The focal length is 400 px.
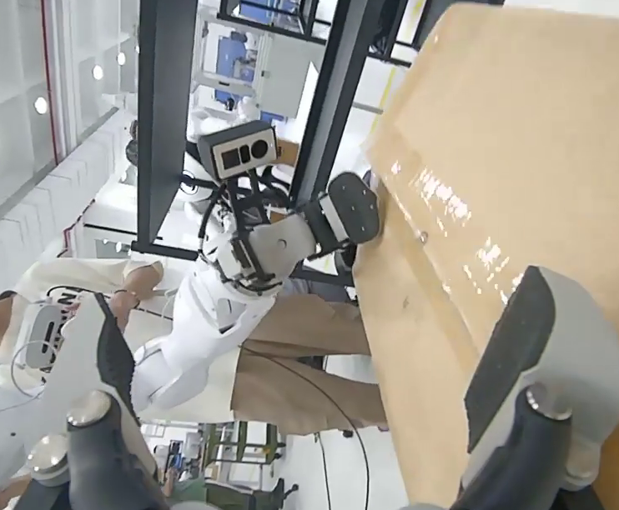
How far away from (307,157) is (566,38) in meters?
0.83

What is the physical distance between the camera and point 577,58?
15.2 centimetres

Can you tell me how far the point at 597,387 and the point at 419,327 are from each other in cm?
18.8

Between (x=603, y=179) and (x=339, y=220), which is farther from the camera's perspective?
(x=339, y=220)

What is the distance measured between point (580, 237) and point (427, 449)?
0.15 meters

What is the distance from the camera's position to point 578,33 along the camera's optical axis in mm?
155

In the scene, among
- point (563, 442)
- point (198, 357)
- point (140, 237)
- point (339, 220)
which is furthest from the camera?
point (140, 237)

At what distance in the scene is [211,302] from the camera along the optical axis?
0.48 metres

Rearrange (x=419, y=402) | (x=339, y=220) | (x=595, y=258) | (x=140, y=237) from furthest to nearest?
(x=140, y=237) → (x=339, y=220) → (x=419, y=402) → (x=595, y=258)

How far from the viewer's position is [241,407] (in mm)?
949

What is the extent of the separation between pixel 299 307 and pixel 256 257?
696 mm

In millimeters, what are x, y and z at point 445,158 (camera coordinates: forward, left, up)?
(229, -78, 52)

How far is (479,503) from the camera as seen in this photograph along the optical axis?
6.1 centimetres

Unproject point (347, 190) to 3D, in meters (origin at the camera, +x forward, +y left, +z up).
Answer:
(0.328, -0.029, 0.047)

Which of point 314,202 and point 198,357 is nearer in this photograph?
point 314,202

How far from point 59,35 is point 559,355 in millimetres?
5678

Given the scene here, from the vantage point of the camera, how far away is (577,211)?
0.442 ft

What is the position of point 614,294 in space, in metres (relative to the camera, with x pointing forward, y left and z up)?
(0.118, -0.094, -0.013)

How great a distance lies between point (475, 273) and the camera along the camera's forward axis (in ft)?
0.59

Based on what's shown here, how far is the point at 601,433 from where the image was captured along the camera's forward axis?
0.245ft

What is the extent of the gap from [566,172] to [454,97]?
0.11 metres

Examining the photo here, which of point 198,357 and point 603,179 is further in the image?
point 198,357

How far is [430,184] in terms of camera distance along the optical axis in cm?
23.9
